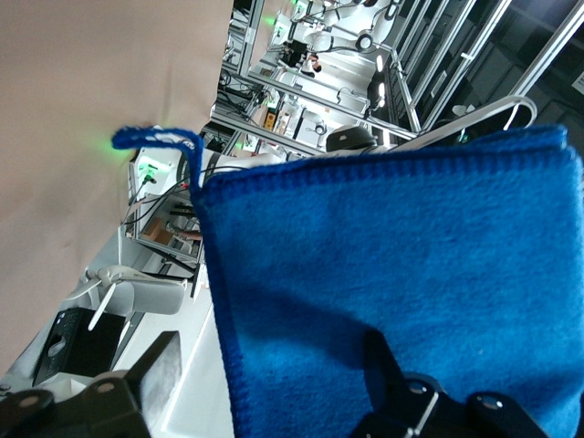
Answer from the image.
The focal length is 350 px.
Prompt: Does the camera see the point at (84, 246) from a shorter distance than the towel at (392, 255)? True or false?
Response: false

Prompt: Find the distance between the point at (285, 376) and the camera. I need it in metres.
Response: about 0.149 metres

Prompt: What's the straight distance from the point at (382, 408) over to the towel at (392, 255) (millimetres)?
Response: about 56 millimetres

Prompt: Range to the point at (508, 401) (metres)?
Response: about 0.098 metres

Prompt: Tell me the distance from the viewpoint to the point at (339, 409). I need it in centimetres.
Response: about 15.3 centimetres

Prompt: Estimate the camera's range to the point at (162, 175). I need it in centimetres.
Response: about 118.2 centimetres

